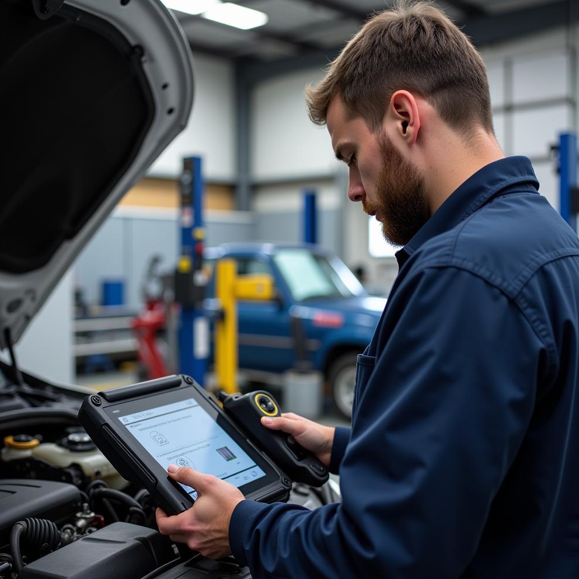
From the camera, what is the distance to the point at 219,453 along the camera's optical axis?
4.76ft

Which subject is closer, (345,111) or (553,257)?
(553,257)

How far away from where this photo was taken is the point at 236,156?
1445 centimetres

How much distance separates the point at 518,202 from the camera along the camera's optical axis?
110 cm

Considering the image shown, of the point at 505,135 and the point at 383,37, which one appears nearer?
the point at 383,37

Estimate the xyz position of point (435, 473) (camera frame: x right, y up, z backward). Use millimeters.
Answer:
(196, -247, -918)

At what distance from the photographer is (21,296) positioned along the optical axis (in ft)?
7.22

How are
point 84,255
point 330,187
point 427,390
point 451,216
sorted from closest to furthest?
1. point 427,390
2. point 451,216
3. point 84,255
4. point 330,187

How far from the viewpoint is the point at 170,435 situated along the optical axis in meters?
1.40

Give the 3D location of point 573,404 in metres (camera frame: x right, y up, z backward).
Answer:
(0.43, -0.17, -1.02)

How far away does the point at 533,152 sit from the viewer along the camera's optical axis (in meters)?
9.38

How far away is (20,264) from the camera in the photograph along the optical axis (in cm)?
215

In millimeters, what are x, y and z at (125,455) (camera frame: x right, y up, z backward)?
(-304, -307, -1267)

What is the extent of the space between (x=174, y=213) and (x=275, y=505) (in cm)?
1003

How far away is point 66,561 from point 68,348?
3530mm

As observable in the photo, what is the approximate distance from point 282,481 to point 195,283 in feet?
13.5

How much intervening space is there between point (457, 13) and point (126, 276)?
663 cm

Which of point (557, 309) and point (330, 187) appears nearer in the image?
point (557, 309)

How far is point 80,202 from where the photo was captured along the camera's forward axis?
214cm

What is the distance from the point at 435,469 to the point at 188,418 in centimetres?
71

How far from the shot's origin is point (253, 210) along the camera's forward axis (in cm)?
1460

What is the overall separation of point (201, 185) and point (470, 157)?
4.63 m

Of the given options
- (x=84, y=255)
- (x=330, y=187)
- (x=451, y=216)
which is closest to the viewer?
(x=451, y=216)
